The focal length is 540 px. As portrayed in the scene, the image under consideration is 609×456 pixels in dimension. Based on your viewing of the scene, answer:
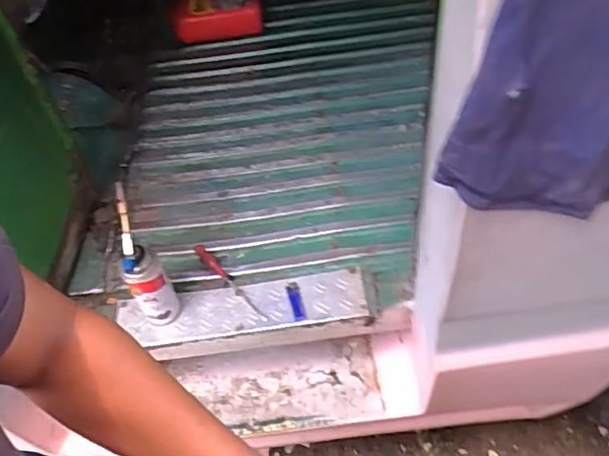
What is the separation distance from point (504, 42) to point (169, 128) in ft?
3.338

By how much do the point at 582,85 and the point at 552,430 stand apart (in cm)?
110.8

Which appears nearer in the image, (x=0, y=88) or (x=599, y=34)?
(x=599, y=34)

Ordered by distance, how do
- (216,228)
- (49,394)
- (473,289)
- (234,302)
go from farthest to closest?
(216,228)
(234,302)
(473,289)
(49,394)

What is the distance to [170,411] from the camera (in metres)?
0.420

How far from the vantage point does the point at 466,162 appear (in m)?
0.511

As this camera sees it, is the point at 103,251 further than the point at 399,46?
No

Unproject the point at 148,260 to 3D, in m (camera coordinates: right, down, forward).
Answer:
(-0.254, 0.052, 0.866)

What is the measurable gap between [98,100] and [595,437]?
56.68 inches

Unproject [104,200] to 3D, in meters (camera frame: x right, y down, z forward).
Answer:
(-0.441, -0.061, 1.169)

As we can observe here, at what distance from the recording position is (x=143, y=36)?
1.524m

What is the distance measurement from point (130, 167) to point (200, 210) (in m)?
0.221

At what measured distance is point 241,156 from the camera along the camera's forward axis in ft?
4.041

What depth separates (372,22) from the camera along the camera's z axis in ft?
4.857

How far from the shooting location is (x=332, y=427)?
41.66 inches

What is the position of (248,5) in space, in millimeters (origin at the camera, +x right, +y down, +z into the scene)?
(-157, -619, 1459)

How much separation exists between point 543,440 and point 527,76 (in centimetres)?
114.0

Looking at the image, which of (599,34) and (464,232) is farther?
(464,232)

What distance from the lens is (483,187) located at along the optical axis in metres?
0.523

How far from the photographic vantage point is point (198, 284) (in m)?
1.023

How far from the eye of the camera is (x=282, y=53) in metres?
1.413

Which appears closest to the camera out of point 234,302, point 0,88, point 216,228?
point 0,88

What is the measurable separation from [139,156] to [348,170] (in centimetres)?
49.3
